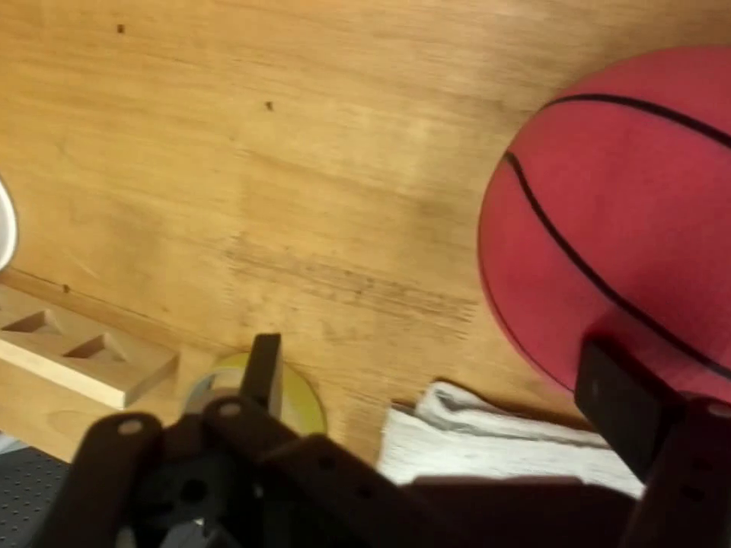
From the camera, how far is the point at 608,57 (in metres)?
0.227

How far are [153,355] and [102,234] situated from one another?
8.0 cm

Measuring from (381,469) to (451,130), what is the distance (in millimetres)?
181

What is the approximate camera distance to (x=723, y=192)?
141 mm

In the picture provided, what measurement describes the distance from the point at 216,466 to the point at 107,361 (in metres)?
0.241

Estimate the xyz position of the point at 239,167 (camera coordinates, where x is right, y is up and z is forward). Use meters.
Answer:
(-0.066, 0.056, 0.291)

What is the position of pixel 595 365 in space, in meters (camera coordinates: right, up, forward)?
(0.061, -0.025, 0.154)

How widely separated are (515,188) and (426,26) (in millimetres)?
108

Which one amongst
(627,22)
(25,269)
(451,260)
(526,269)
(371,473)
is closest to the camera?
(371,473)

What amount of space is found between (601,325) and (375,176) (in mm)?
139

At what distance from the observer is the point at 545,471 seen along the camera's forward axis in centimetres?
27.9

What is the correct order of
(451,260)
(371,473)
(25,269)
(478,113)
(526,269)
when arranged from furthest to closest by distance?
(25,269), (451,260), (478,113), (526,269), (371,473)

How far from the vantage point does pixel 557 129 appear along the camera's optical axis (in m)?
0.169

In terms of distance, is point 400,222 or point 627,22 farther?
point 400,222

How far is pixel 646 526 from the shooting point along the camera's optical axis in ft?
0.254

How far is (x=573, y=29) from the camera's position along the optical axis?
22.7 centimetres

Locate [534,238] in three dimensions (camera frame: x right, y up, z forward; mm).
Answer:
(49, 10, 168)

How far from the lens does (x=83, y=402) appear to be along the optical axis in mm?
387

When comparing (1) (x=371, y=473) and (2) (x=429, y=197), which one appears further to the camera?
(2) (x=429, y=197)

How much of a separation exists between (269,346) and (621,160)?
0.347 feet

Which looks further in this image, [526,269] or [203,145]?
[203,145]

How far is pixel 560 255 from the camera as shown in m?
0.164

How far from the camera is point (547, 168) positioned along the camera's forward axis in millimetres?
166
